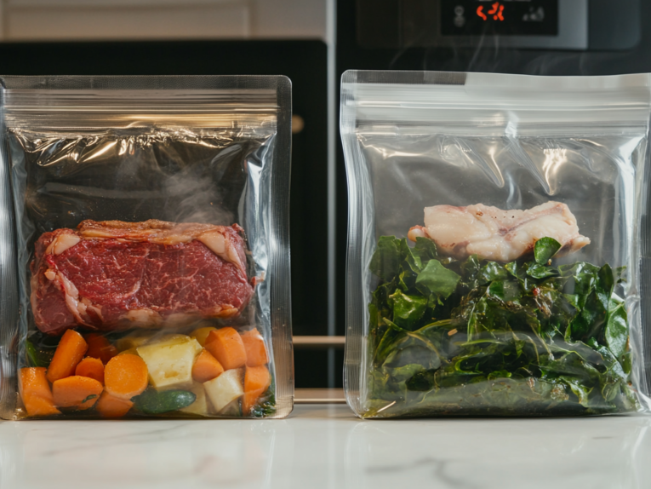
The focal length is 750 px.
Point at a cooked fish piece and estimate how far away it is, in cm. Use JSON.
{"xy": [498, 231], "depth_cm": 58.1}
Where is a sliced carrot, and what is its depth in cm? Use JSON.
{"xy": [66, 355], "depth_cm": 56.8}
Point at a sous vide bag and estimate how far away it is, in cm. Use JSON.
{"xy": [502, 243], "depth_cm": 57.7}
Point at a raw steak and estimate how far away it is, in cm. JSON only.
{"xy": [137, 275], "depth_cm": 57.5}
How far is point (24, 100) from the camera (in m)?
0.62
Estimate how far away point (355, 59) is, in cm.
69.5
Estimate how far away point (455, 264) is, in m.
0.58
